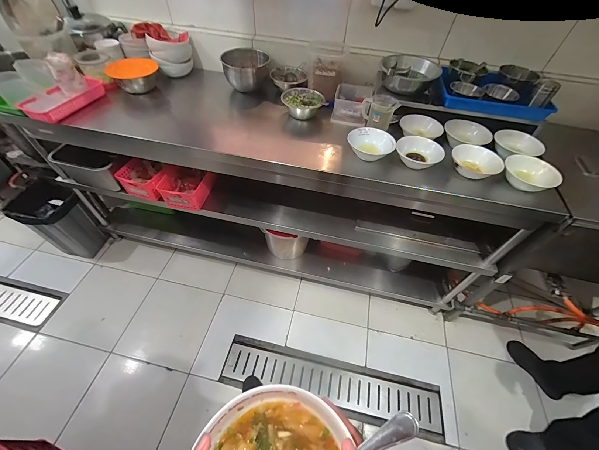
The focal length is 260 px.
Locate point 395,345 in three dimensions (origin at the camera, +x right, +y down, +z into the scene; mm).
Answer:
(490, 617, 1343)

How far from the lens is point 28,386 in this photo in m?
1.330

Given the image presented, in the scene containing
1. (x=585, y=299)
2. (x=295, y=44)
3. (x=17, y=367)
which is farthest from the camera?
(x=585, y=299)

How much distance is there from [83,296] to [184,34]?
5.000 feet

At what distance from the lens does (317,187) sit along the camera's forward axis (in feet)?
4.204

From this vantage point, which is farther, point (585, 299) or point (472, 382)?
point (585, 299)

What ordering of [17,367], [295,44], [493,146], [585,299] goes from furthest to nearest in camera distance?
[585,299] > [17,367] > [295,44] > [493,146]

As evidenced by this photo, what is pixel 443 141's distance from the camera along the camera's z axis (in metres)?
0.964

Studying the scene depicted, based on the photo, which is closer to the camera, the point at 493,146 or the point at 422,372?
the point at 493,146

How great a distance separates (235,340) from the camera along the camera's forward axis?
134.1cm

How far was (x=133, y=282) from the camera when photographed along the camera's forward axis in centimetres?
157.9

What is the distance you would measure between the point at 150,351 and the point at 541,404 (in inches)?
75.94

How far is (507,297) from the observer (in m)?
1.545

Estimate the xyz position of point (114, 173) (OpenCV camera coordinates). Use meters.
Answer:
(-0.809, -0.224, 1.141)

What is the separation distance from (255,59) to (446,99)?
0.859 metres

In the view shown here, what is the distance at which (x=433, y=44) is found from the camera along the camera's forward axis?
110.8 centimetres

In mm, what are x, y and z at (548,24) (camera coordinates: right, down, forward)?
(958, -770, 1007)

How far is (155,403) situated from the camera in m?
1.330

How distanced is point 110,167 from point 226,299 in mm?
850

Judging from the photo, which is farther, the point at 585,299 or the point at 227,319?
the point at 585,299

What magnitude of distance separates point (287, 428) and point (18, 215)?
5.663 ft

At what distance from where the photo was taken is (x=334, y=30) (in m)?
1.154

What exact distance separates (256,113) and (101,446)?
5.522ft
